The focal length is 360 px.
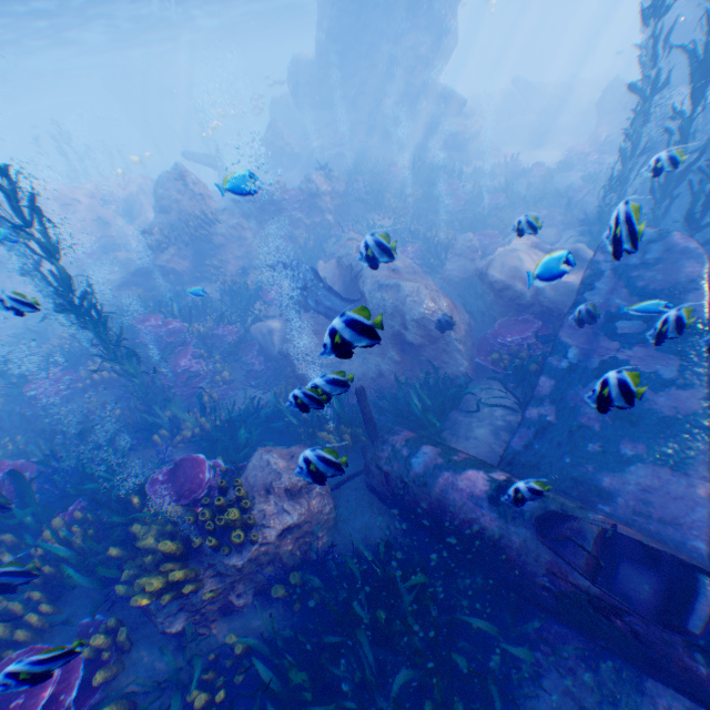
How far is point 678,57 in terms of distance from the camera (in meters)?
15.4

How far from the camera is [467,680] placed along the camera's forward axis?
13.4ft

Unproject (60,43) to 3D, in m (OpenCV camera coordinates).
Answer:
(-23.24, -24.56, 28.02)

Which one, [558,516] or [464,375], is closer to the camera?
[558,516]

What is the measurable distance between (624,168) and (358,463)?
11.4 m

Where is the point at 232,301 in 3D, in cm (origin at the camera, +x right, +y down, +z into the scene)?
(-482, -211, 1395)

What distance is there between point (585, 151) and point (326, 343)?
84.8 feet

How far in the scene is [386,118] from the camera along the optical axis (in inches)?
933

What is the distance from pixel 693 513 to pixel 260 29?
54075 mm

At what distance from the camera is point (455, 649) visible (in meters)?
4.54

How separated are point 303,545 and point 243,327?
8.12 metres

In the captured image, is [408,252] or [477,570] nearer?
[477,570]

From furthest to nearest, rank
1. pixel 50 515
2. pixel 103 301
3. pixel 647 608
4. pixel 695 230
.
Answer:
pixel 103 301
pixel 695 230
pixel 50 515
pixel 647 608

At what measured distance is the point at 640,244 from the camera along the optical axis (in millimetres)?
7070

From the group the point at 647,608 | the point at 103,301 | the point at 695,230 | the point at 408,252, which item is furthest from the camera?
the point at 103,301

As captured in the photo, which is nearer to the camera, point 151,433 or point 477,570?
point 477,570

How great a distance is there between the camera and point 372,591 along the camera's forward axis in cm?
487

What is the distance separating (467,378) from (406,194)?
1137 cm

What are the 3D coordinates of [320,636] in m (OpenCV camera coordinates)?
(-0.45, 3.64, 4.59)

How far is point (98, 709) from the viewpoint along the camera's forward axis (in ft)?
14.3

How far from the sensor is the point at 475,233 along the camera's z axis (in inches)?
591

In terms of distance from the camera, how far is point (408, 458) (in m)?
5.83

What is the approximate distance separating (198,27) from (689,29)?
3735 cm
